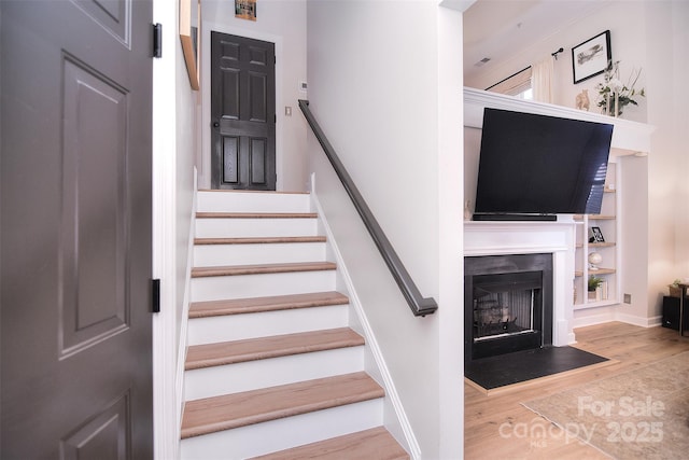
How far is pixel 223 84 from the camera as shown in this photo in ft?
14.0

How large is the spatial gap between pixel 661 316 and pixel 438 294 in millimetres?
4085

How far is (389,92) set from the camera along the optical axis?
1838mm

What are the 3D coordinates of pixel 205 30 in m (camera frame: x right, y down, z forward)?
(-1.65, -2.35, 4.17)

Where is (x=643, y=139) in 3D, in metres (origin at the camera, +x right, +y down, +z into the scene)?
(3.21, -0.97, 3.79)

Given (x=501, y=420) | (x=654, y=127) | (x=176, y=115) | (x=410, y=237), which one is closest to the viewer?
(x=176, y=115)

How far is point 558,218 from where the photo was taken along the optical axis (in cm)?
330

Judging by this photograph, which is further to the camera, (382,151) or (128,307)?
(382,151)

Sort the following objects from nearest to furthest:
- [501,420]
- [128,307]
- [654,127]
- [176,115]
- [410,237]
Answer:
1. [128,307]
2. [176,115]
3. [410,237]
4. [501,420]
5. [654,127]

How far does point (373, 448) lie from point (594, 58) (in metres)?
5.00

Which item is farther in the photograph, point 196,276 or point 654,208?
point 654,208

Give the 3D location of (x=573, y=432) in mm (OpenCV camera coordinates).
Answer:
(1260, 1114, 1942)

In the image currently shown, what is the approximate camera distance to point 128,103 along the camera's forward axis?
1.08 m

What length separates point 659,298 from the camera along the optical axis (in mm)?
3971

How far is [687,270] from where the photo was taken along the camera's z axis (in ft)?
13.3

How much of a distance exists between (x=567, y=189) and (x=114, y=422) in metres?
3.51

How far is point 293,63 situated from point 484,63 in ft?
10.6

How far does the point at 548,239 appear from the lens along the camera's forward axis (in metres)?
3.19

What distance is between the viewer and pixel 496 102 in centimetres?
290

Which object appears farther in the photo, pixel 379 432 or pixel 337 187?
pixel 337 187

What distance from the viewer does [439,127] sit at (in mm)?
1446

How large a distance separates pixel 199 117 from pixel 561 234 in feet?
13.1

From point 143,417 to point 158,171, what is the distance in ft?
2.69
